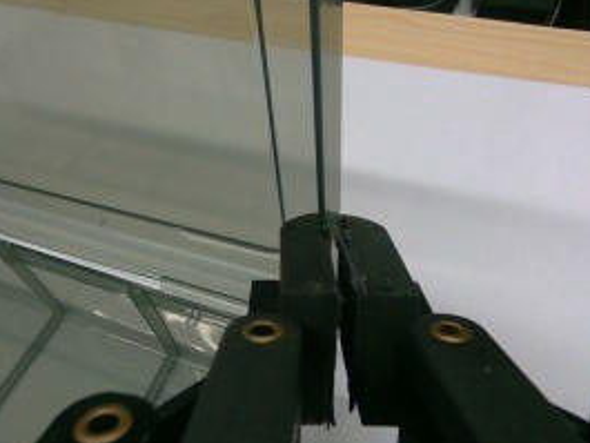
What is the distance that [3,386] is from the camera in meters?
0.157

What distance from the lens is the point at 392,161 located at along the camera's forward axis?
0.213m

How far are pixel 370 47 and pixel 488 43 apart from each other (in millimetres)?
74

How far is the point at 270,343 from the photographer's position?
0.224 ft

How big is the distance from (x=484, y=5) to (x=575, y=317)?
1.625 meters

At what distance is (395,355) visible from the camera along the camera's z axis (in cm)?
7.7

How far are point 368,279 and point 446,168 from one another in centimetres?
14.1

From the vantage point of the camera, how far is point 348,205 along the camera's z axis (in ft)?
0.648

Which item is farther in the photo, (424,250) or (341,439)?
(424,250)

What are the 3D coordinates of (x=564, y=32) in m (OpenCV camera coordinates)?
(0.171, -0.120, 0.309)

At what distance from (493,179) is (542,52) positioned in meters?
0.146

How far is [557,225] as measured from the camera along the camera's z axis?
0.184 metres

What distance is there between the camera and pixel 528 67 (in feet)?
0.941

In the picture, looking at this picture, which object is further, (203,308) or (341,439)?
(341,439)

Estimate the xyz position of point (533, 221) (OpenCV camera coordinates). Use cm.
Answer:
(9.1, 0.0, 18.6)

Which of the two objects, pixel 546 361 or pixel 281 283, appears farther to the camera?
pixel 546 361

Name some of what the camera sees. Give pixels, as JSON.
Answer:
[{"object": "lid", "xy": [74, 150]}]

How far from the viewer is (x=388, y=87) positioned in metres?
0.247
